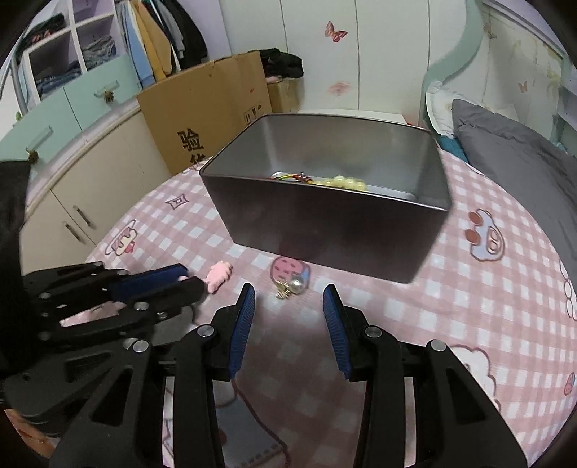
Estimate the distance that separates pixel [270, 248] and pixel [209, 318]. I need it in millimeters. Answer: roughly 64 millimeters
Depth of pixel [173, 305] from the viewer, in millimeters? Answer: roughly 108 millimeters
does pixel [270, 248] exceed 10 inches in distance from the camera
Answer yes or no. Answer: no
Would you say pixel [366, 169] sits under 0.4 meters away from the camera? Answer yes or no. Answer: yes
